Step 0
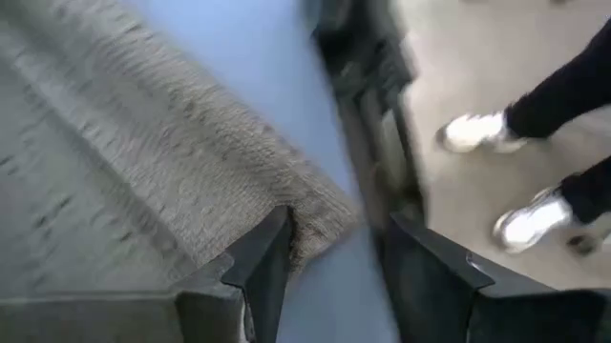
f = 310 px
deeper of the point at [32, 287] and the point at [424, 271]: The point at [32, 287]
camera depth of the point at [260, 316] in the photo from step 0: 7 centimetres
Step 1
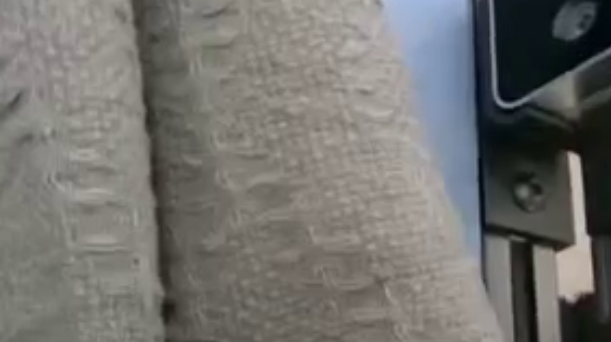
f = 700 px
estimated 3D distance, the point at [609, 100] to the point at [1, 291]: 11 centimetres
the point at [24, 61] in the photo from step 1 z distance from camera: 10 centimetres
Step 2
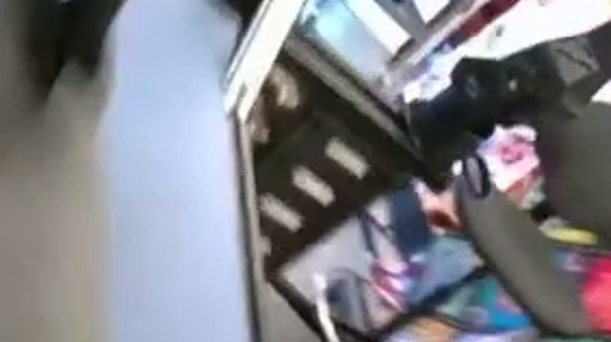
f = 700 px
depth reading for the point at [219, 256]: 35 centimetres
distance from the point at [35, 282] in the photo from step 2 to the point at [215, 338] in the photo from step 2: 9 centimetres
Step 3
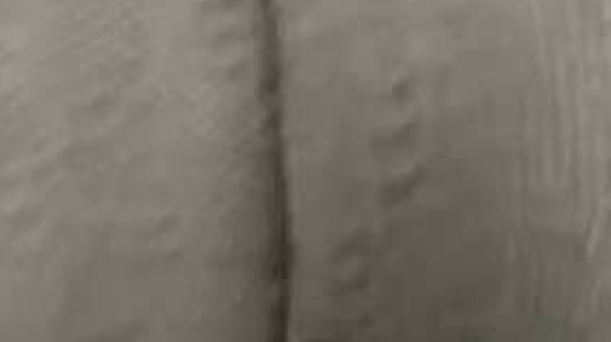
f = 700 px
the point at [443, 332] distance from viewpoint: 11 centimetres
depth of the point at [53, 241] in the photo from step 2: 27 centimetres
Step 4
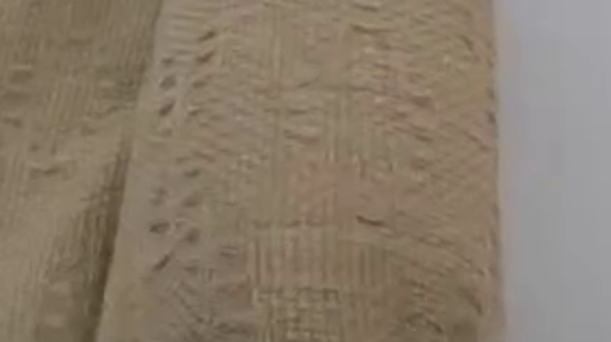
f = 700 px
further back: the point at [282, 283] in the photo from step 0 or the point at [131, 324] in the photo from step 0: The point at [282, 283] in the photo from step 0
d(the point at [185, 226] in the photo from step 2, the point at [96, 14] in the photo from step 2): 14 centimetres
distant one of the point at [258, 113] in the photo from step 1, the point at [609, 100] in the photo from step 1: The point at [609, 100] in the photo from step 1
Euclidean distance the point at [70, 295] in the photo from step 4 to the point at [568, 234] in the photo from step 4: 11 centimetres
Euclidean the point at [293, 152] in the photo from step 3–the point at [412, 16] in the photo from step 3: 3 centimetres
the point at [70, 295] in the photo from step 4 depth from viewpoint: 13 centimetres
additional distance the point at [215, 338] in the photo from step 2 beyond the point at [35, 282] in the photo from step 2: 6 centimetres
